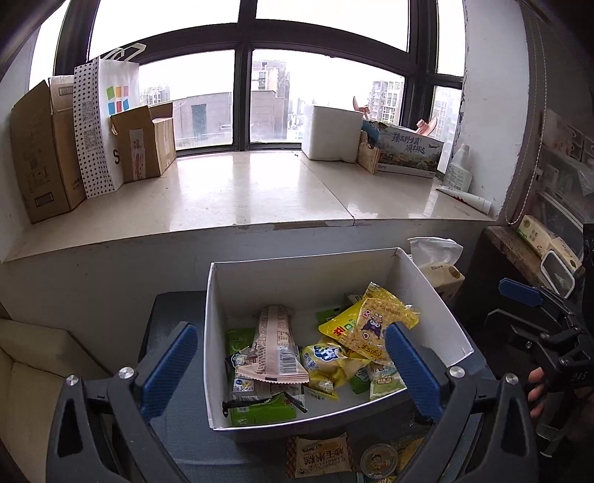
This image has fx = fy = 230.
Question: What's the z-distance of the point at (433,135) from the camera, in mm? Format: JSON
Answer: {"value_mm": 733}

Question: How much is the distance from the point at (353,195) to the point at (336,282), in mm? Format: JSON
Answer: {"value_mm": 225}

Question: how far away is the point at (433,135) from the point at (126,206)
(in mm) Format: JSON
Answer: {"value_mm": 1098}

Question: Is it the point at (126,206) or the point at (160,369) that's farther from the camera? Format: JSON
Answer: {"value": "point at (126,206)"}

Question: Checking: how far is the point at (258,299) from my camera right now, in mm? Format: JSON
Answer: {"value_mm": 335}

